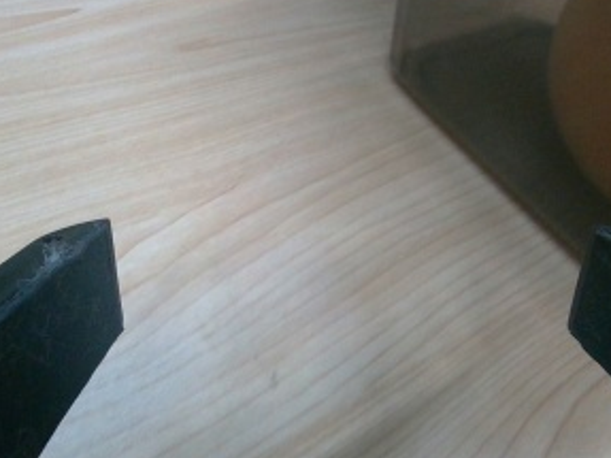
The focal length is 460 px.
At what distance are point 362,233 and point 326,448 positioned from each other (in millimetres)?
73

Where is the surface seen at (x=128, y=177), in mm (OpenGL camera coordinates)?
(-67, 19, -173)

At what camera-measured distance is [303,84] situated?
21.5cm

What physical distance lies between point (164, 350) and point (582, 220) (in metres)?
0.148

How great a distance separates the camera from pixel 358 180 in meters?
0.183

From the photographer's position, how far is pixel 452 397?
135 millimetres

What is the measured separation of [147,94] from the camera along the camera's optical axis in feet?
0.663

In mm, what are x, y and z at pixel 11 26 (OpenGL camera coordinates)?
(-145, 100, -224)

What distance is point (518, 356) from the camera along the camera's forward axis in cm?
14.4

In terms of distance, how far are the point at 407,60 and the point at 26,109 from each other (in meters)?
0.165

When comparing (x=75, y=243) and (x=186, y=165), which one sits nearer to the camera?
(x=75, y=243)

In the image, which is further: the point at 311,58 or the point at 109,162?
the point at 311,58

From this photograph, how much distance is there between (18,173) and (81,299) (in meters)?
0.122

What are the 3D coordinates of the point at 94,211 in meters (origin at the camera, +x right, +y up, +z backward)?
(-0.075, 0.006, -0.163)

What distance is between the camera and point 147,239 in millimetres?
158

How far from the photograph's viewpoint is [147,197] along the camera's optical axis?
16.9cm

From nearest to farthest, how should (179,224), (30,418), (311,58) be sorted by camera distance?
1. (30,418)
2. (179,224)
3. (311,58)

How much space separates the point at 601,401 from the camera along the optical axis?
138 millimetres

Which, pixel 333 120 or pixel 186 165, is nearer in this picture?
pixel 186 165

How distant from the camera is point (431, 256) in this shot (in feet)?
0.536

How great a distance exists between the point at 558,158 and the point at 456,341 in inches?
2.96

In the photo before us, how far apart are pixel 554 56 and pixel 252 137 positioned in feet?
0.372

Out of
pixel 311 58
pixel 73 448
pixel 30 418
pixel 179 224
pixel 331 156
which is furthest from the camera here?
pixel 311 58
